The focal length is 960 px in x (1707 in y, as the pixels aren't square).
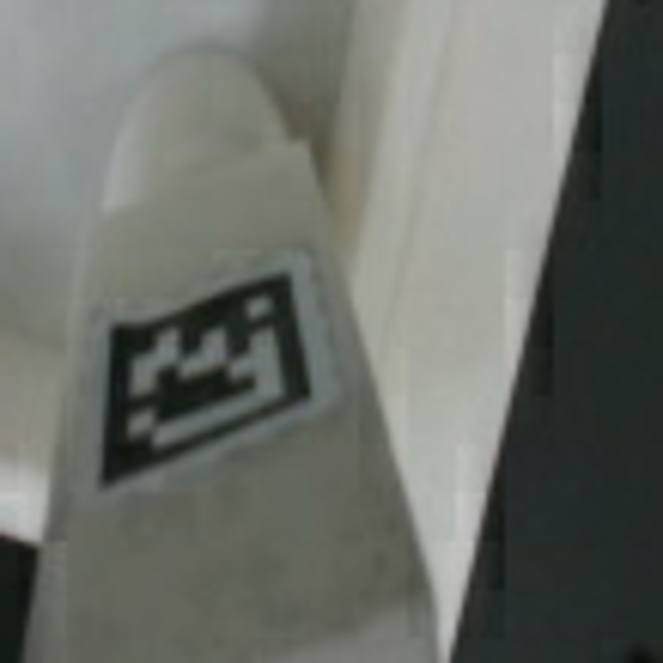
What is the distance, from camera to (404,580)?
75 millimetres

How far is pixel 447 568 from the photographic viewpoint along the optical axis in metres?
0.153

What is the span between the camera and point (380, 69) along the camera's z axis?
0.138m

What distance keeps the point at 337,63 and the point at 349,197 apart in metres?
0.018

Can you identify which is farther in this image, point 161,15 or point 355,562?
point 161,15

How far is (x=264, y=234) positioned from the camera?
113 mm

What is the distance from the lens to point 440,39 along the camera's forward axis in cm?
13.3

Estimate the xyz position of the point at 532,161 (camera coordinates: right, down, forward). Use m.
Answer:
(0.028, -0.014, 0.139)

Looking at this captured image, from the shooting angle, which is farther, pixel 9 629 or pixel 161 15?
pixel 9 629

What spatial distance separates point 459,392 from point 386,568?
7.2 cm

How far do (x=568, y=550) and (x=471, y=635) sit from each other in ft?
0.068

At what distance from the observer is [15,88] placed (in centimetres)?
14.9

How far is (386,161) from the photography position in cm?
13.6

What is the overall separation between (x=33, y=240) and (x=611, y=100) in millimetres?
100

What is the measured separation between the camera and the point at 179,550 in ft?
0.266

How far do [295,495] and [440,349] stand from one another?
64 millimetres

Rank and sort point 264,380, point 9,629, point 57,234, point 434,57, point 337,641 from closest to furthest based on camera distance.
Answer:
1. point 337,641
2. point 264,380
3. point 434,57
4. point 57,234
5. point 9,629

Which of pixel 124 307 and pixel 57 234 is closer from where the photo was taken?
pixel 124 307

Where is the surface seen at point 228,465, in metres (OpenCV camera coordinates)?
(-0.009, 0.007, 0.087)

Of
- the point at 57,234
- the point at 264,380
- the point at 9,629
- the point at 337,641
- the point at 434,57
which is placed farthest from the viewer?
the point at 9,629

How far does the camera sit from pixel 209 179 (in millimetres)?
124

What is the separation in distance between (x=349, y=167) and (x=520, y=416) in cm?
5.4

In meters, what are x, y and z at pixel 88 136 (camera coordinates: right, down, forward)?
(-0.040, -0.018, 0.153)
